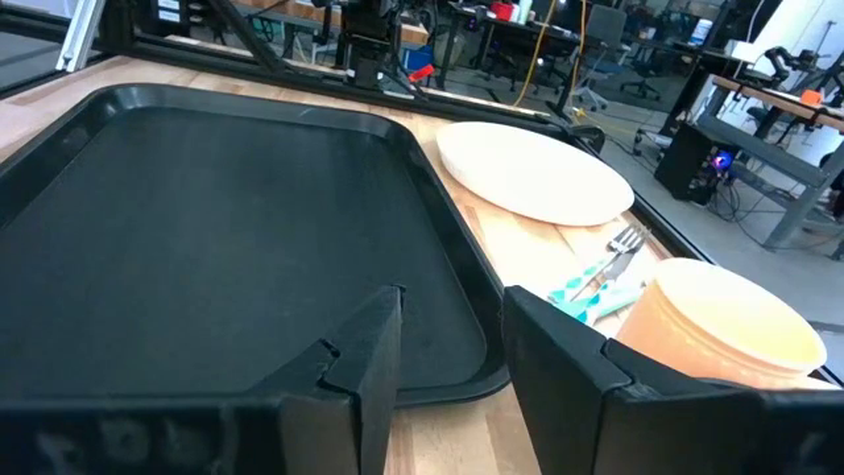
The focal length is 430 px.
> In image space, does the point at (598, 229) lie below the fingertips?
No.
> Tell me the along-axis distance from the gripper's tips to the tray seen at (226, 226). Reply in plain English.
22.4 cm more.
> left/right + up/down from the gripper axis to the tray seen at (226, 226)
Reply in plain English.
You'd move 16.4 cm to the left and 5.5 cm down.
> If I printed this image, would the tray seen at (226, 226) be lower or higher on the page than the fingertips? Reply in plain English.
In the image, the tray seen at (226, 226) appears higher than the fingertips.
